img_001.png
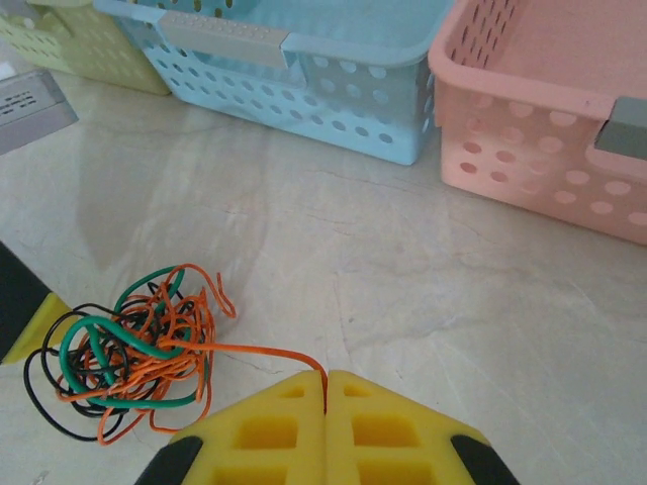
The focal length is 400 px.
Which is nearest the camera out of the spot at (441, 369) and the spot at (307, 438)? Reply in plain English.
From the camera's viewpoint, the closer of the spot at (441, 369) and the spot at (307, 438) is the spot at (307, 438).
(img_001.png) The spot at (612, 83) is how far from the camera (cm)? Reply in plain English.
The scene depth at the spot at (612, 83) is 22.4 centimeters.
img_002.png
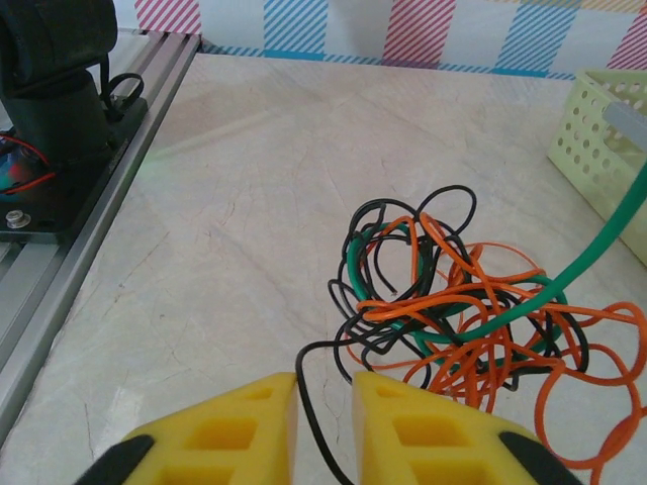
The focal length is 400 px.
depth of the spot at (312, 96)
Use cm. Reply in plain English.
The range from the camera to the spot at (312, 96) is 45.0 centimeters.
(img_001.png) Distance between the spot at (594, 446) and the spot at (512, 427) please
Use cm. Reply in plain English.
Measured in 3D, the distance from the spot at (594, 446) to the spot at (512, 427) is 2.9 centimeters.
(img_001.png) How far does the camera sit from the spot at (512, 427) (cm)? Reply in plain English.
The camera is separated from the spot at (512, 427) by 16.1 centimeters.
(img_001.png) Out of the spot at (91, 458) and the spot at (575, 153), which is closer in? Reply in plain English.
Between the spot at (91, 458) and the spot at (575, 153), the one more in the foreground is the spot at (575, 153).
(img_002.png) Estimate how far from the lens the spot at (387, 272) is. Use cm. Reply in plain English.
The scene depth at the spot at (387, 272) is 27.1 centimeters.
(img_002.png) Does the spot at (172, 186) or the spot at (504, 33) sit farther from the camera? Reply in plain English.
Of the spot at (172, 186) and the spot at (504, 33), the more distant from the viewpoint is the spot at (504, 33).
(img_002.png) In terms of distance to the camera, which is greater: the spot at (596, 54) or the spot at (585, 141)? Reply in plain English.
Of the spot at (596, 54) and the spot at (585, 141), the more distant from the viewpoint is the spot at (596, 54).
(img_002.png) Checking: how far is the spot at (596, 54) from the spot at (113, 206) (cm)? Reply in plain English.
The actual distance between the spot at (596, 54) and the spot at (113, 206) is close to 69.5 centimeters.
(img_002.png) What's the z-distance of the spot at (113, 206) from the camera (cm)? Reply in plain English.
The distance from the camera to the spot at (113, 206) comes out to 29.5 centimeters.
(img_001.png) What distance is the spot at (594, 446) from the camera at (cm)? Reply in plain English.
The distance from the camera to the spot at (594, 446) is 15.2 centimeters.
